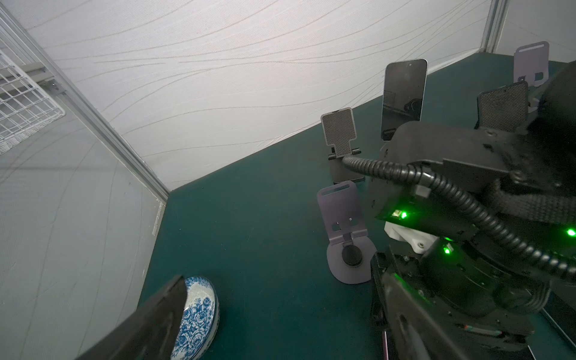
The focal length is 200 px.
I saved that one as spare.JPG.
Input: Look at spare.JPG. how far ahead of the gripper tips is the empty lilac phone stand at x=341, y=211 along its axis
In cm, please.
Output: 18.2
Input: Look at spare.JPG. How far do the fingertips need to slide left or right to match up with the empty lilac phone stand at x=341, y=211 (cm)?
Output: 8.9 right
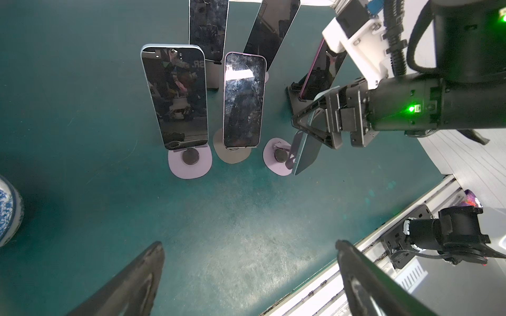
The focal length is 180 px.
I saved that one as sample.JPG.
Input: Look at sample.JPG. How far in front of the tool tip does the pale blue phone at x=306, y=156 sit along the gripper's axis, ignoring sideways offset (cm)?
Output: 21.3
